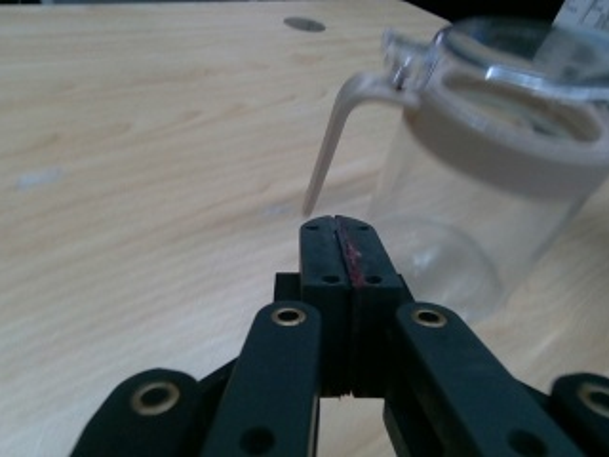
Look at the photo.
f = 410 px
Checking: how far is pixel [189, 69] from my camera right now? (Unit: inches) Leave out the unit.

13.3

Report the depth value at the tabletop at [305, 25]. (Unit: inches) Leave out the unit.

18.7

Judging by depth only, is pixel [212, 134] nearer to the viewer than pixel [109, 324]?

No.

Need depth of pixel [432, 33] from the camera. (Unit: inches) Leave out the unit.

21.3

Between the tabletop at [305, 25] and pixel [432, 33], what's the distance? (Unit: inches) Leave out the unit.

7.1

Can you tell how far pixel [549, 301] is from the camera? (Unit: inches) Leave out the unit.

8.4

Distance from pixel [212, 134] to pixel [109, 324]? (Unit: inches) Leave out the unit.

6.0

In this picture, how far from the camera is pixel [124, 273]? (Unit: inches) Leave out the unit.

7.1

